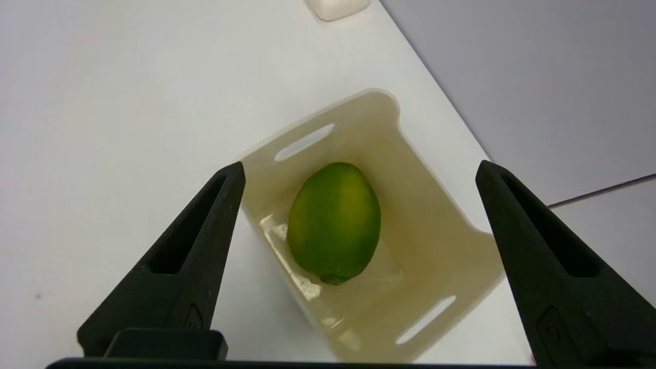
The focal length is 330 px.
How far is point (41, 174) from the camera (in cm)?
26.0
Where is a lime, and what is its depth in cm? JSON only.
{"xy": [333, 228], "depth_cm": 23.0}
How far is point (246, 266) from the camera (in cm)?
26.9
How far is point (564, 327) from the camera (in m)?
0.070
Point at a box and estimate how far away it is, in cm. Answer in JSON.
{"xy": [383, 315], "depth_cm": 27.9}
